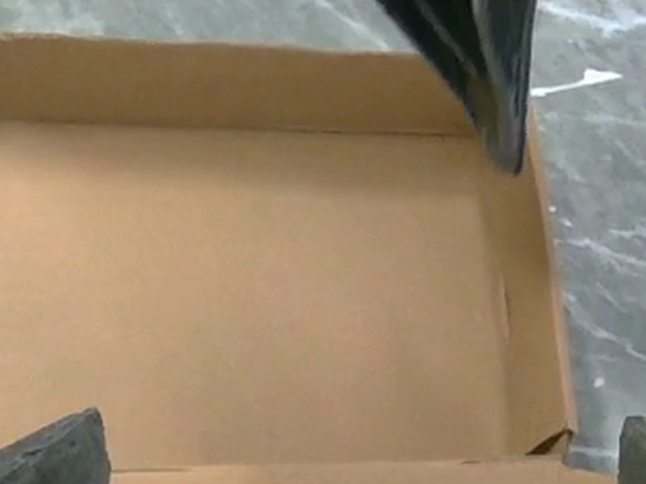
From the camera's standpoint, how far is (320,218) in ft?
1.428

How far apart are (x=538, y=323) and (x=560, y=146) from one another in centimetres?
12.2

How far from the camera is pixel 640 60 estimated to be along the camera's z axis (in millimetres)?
493

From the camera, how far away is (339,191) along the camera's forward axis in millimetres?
443

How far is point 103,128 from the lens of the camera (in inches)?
18.03

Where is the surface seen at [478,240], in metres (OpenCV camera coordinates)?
(0.077, 0.000, 0.432)

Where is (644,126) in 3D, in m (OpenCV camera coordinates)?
(0.173, -0.062, 0.472)

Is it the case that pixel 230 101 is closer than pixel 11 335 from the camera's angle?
No

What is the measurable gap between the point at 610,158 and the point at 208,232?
0.210m

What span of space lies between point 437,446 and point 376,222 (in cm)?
11.5

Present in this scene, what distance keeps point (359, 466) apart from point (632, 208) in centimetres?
21.6

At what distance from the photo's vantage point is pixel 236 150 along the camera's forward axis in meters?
0.454

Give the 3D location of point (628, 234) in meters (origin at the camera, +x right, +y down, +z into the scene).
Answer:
(0.154, -0.004, 0.438)

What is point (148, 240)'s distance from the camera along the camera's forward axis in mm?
427

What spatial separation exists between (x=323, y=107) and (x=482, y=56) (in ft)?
0.588

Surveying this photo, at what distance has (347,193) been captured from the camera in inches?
17.44

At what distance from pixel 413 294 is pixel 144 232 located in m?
0.130

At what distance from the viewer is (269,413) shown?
38.6cm

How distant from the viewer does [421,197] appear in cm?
44.3

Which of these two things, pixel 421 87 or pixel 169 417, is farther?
pixel 421 87

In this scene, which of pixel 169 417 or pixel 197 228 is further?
pixel 197 228
